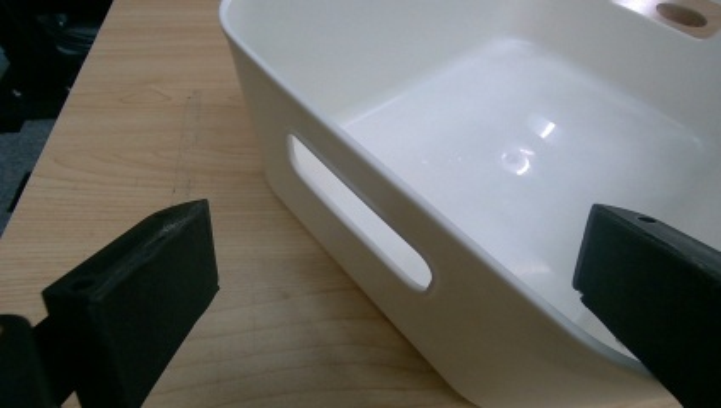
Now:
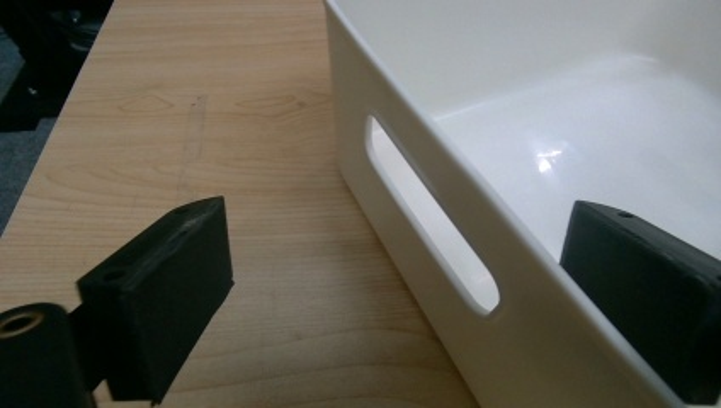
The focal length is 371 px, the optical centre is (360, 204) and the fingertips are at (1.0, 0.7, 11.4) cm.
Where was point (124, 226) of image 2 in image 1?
[127, 203]
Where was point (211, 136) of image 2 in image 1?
[206, 126]
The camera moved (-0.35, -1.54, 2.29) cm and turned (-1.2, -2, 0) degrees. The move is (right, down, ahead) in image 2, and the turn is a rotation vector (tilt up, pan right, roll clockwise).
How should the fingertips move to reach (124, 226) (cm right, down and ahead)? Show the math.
Match in image 1: (127, 203)
Lens distortion: small
With the camera's turn undone = (127, 203) rotated by (1.2, 2, 0) degrees = (145, 195)
Disparity in y = 195 − 226 = -31 px
Pixels from centre = 195 − 204 = -9 px
Depth = (focal length × move down − pixels from centre × move ahead) ÷ disparity = (371 × (-1.54) − (-9) × 2.29) ÷ (-31) = (-571.34 − (-20.61)) ÷ (-31) = -550.73 ÷ (-31) = 17.8 cm
Right of the camera ≈ -11.5 cm
Down from the camera ≈ 1.1 cm
Offset = (right, down, depth) − fingertips = (-11.5, 1.1, 17.8) − (1.0, 0.7, 11.4) = (-12.5, 0.4, 6.4) cm
Between the fingers? no
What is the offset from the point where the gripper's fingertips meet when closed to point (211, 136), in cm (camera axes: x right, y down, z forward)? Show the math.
Match in image 1: (206, 126)
Lens distortion: small
With the camera's turn undone = (206, 126) rotated by (1.2, 2, 0) degrees = (220, 119)
Disparity in y = 119 − 136 = -17 px
Pixels from centre = 119 − 204 = -85 px
Depth = (focal length × move down − pixels from centre × move ahead) ÷ disparity = (371 × (-1.54) − (-85) × 2.29) ÷ (-17) = (-571.34 − (-194.65)) ÷ (-17) = -376.69 ÷ (-17) = 22.2 cm
Right of the camera = (x − centre x) × depth ÷ focal length = (211 − 360) × 22.2 ÷ 371 = -8.9 cm
Down from the camera = (y − centre y) × depth ÷ focal length = (136 − 204) × 22.2 ÷ 371 = -4.1 cm
Offset = (right, down, depth) − fingertips = (-8.9, -4.1, 22.2) − (1.0, 0.7, 11.4) = (-9.9, -4.8, 10.8) cm
Between the fingers? no
